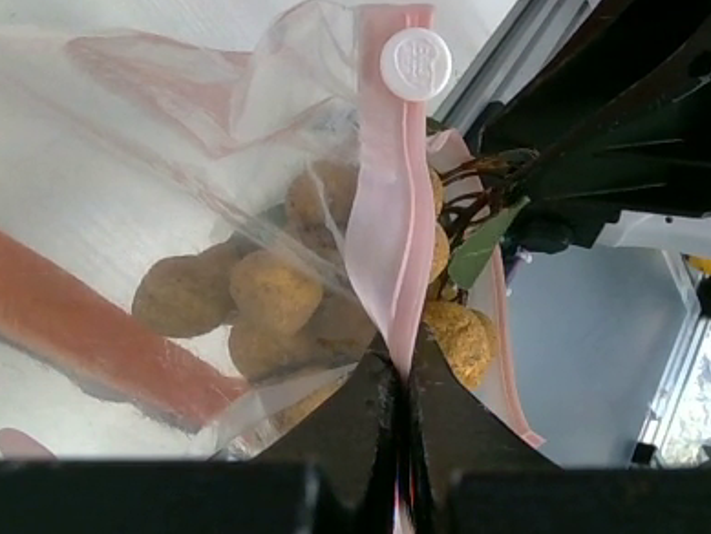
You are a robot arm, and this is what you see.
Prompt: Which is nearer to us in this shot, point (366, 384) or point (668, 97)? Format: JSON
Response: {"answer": "point (366, 384)"}

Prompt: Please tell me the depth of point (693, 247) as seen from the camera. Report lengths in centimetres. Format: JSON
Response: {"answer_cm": 49.5}

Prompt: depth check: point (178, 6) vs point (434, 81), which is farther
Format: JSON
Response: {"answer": "point (178, 6)"}

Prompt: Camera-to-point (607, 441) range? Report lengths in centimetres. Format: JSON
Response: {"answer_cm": 82.5}

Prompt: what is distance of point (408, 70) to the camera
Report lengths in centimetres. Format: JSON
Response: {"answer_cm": 15.3}

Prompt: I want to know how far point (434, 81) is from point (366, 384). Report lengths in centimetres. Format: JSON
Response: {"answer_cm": 7.3}

